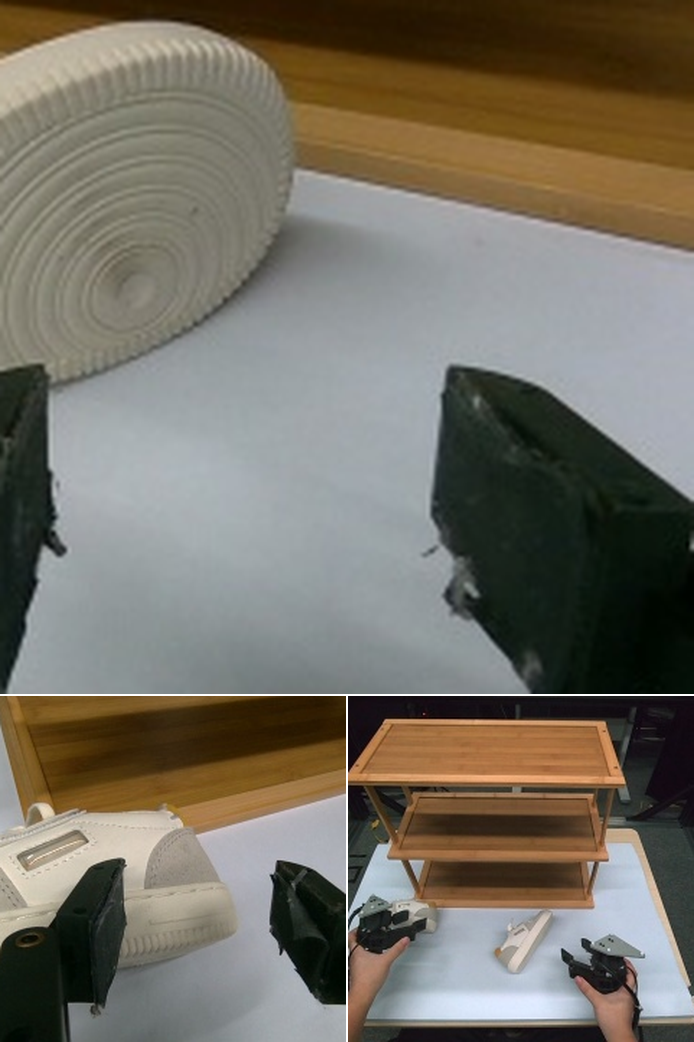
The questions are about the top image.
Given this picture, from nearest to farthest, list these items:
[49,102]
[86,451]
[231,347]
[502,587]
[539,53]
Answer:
1. [502,587]
2. [49,102]
3. [86,451]
4. [231,347]
5. [539,53]

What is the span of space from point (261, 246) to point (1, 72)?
0.253 feet

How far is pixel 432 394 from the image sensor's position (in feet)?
0.612

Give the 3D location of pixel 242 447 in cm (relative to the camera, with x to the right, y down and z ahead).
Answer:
(-2.3, 2.2, 17.4)

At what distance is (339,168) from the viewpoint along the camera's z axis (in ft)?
0.797

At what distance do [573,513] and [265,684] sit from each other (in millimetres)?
83

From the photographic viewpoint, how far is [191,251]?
7.21 inches

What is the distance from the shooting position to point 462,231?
227mm

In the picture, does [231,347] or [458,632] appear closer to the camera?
[458,632]

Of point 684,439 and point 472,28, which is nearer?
point 684,439

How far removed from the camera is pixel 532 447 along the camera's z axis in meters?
0.085

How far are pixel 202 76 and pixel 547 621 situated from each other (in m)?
0.121

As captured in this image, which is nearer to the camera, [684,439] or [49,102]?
[49,102]

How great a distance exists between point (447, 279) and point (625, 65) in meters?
0.114

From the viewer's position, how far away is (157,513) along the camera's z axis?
161 millimetres

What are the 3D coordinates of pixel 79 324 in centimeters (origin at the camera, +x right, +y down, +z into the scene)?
(-6.0, -0.5, 17.3)

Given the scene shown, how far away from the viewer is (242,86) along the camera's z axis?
168mm

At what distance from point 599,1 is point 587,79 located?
2.14 inches

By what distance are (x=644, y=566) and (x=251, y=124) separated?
5.09 inches

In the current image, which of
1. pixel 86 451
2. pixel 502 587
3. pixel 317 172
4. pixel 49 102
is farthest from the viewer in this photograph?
pixel 317 172

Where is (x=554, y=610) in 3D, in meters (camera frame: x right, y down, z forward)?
(0.019, 0.024, 0.079)

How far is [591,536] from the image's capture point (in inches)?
2.93

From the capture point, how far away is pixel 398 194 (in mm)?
238
